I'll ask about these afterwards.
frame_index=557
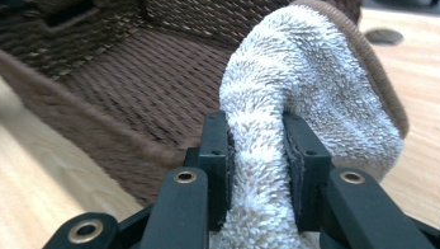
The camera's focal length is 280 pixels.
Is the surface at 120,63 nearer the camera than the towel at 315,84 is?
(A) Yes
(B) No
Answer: B
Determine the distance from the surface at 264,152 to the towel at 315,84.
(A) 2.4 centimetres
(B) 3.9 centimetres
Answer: B
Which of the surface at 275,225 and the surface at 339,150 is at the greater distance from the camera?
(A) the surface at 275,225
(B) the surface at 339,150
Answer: B
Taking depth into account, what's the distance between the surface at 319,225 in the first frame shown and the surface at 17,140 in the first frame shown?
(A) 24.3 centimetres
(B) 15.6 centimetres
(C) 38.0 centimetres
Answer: C
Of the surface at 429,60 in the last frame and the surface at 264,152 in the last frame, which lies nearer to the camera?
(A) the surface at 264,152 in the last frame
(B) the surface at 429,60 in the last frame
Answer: A
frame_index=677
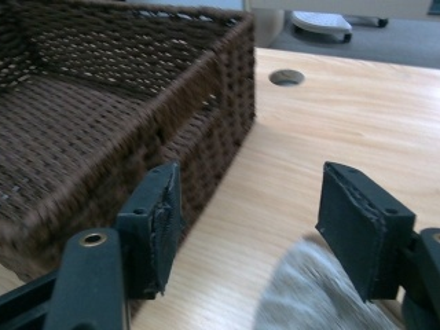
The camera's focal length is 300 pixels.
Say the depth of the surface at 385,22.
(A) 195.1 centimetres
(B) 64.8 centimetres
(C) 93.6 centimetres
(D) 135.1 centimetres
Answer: A
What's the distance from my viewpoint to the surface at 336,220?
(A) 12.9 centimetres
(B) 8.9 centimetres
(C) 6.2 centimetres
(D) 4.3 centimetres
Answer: B
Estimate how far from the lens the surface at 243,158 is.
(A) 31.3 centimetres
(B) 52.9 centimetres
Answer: A
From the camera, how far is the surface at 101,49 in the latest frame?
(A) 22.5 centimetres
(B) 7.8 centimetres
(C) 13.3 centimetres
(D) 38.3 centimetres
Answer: D
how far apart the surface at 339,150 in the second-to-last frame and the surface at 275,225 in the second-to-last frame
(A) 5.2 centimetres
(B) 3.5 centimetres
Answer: A
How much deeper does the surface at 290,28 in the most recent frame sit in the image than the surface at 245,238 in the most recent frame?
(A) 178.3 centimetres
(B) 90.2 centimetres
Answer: A
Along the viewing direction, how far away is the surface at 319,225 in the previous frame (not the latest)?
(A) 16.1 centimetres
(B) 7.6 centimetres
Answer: B
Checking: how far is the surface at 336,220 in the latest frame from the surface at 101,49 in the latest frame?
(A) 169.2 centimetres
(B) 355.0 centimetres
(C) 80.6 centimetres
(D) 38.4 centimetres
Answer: D
